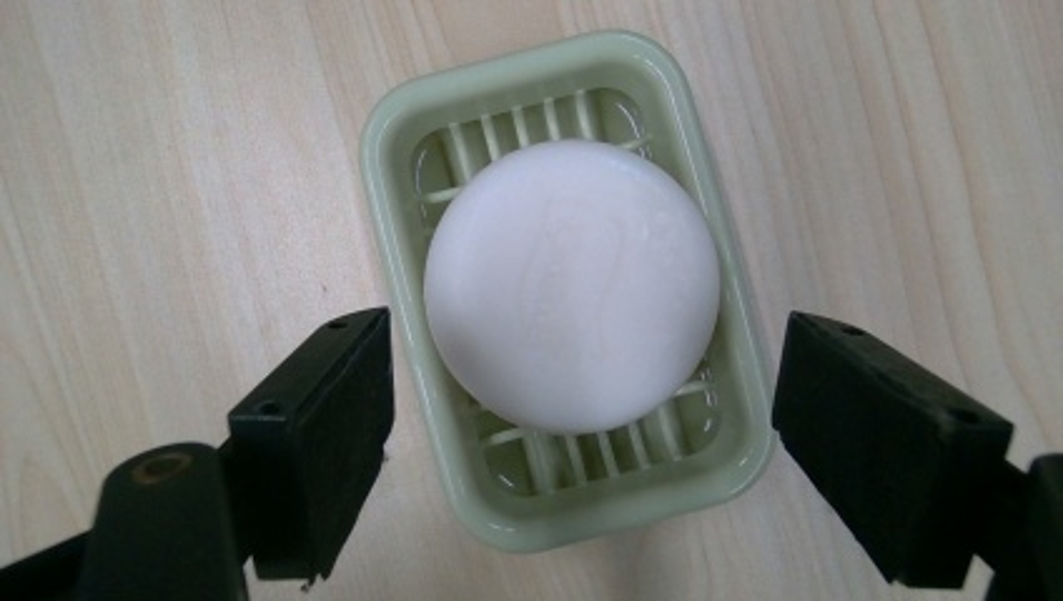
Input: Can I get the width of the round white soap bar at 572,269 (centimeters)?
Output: A grasp on the round white soap bar at 572,269 requires a jaw opening of about 6.3 cm.
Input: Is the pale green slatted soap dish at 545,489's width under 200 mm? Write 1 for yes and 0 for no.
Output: 1
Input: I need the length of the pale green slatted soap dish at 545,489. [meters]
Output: The longest measurement of the pale green slatted soap dish at 545,489 is around 0.120 m.
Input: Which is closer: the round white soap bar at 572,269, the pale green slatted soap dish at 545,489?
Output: Of the round white soap bar at 572,269 and the pale green slatted soap dish at 545,489, the one in front from the camera's view is the round white soap bar.
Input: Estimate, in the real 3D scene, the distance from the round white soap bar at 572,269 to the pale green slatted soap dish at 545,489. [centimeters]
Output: distance from the round white soap bar at 572,269 to the pale green slatted soap dish at 545,489 is roughly 7.0 cm
